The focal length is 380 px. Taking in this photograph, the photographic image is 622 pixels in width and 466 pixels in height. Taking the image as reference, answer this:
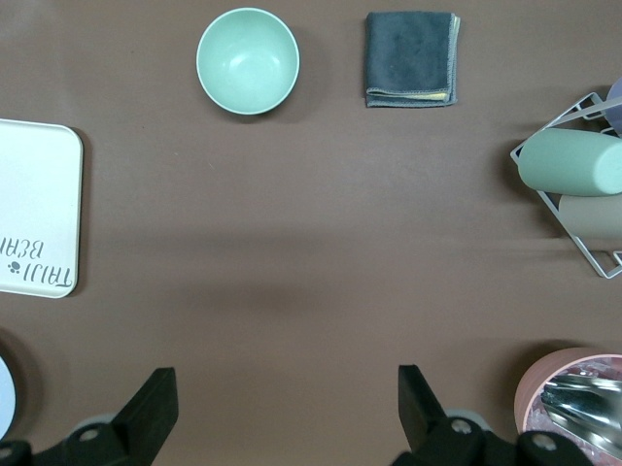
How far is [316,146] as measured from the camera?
542 millimetres

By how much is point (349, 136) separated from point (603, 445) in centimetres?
54.4

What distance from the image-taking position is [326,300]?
1.847 ft

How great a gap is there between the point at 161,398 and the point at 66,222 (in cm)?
55.6

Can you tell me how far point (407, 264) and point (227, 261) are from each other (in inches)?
10.52

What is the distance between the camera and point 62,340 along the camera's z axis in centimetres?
60.0

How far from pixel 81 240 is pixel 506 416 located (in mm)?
704

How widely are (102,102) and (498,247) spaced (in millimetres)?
620

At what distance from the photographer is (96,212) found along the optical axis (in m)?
0.575

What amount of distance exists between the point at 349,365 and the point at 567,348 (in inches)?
12.55

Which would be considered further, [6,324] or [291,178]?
[6,324]

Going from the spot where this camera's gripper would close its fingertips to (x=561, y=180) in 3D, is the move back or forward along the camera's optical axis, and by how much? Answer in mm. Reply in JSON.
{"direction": "forward", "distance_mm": 252}

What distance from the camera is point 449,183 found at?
0.534 m

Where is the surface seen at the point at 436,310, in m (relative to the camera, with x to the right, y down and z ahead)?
(0.182, 0.112, 0.553)

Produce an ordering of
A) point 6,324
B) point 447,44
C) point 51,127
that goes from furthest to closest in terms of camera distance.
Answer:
point 6,324 > point 51,127 > point 447,44

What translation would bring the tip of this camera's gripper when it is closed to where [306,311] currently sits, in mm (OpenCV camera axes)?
(1, 56, 403)

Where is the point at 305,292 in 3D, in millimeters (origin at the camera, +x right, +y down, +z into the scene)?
(-12, 87, 564)

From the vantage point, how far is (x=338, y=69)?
0.529 m

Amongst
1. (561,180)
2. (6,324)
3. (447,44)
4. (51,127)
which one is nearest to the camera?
(561,180)

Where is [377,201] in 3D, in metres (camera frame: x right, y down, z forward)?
(0.093, -0.048, 0.544)

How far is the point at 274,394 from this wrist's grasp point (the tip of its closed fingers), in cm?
46.2

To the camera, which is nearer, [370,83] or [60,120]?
[370,83]

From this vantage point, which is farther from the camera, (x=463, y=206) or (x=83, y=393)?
(x=83, y=393)

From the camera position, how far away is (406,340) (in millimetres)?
560

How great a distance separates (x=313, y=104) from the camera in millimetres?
537

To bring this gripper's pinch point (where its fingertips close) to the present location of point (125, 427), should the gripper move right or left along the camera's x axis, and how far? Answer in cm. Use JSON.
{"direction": "left", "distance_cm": 4.6}

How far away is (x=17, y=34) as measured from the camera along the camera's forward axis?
0.557 m
